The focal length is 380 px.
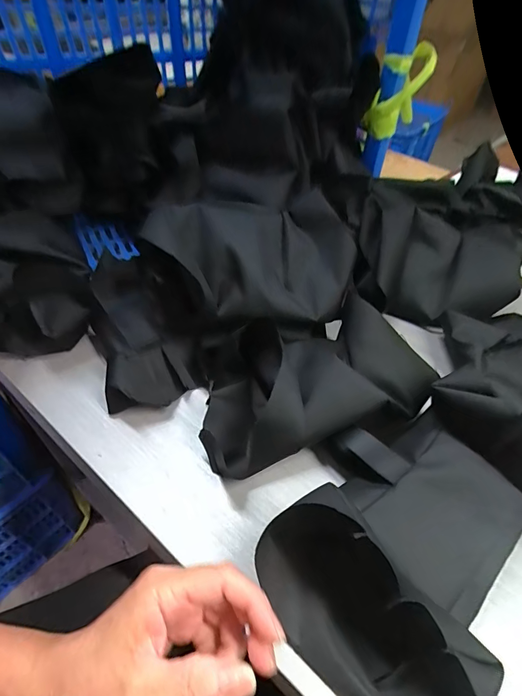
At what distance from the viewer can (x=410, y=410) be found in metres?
0.376

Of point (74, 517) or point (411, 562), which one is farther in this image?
point (74, 517)

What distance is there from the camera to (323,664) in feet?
0.889

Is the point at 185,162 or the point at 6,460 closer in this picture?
the point at 185,162

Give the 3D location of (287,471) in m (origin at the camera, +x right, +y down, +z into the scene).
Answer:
(0.026, 0.122, 0.378)

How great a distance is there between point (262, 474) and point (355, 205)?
0.373 m

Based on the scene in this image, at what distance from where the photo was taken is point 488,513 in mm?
302

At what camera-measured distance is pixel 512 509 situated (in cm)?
30.8

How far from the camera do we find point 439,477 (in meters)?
0.315

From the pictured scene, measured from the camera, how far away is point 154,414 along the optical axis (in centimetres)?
41.1

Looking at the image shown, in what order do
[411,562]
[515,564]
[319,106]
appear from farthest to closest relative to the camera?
1. [319,106]
2. [515,564]
3. [411,562]

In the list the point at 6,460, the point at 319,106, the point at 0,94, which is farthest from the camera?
the point at 6,460

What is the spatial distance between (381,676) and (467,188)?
0.678 m

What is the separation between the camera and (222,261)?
414 millimetres

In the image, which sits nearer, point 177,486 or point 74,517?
point 177,486

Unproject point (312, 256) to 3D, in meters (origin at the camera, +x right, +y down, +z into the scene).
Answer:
(0.060, -0.106, 0.447)

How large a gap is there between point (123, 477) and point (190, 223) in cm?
26.9

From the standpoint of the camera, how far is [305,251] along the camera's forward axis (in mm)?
447

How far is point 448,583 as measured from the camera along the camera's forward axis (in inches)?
11.17

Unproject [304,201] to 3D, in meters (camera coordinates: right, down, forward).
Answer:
(0.050, -0.169, 0.445)

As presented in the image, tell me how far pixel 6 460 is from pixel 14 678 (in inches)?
21.65

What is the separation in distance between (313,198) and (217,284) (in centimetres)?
14.8

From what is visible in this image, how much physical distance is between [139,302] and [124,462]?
7.47 inches
